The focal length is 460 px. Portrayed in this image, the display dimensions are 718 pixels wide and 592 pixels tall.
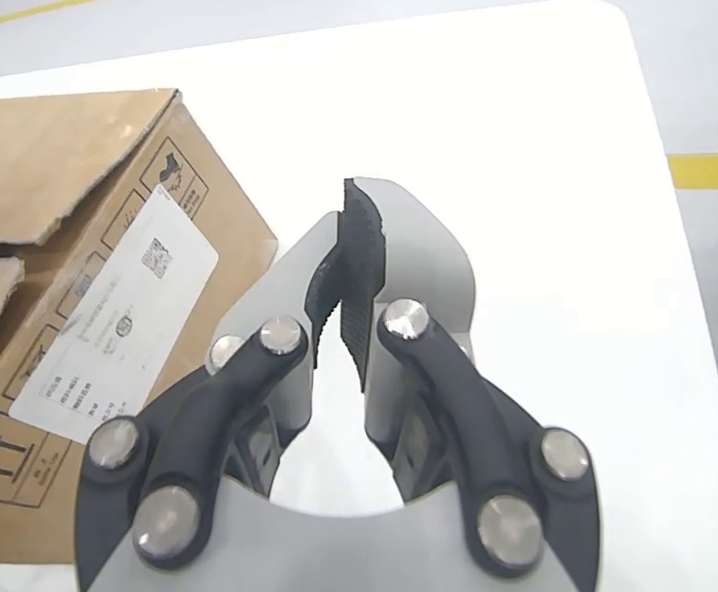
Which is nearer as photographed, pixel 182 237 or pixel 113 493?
pixel 113 493

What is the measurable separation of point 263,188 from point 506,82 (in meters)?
0.25

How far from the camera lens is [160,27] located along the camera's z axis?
1.85 meters

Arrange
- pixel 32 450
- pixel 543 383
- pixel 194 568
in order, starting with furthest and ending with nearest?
1. pixel 543 383
2. pixel 32 450
3. pixel 194 568

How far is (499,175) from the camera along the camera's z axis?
0.35m

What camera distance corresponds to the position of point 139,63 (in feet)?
1.92

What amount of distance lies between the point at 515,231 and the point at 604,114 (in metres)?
0.14

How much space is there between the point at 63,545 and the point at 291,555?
235 millimetres

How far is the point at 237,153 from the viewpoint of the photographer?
44.2 cm

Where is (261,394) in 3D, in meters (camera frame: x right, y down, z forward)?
(-0.017, 0.016, 0.081)

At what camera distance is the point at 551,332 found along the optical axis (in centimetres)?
29.4

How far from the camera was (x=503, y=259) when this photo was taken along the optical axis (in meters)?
0.32

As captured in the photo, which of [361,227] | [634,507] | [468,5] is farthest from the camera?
[468,5]

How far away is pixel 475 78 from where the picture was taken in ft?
1.34

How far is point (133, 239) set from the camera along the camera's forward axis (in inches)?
9.14

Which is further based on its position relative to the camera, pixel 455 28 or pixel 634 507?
pixel 455 28

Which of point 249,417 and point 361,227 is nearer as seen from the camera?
point 249,417

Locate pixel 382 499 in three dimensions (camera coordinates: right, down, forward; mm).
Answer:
(12, 115, 280)

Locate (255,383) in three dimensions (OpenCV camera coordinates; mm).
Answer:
(-18, 15, 81)

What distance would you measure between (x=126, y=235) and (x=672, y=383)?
31.1 cm

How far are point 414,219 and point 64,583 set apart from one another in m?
0.34

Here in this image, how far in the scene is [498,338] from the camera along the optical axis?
0.990ft

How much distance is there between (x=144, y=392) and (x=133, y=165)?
12.6 centimetres
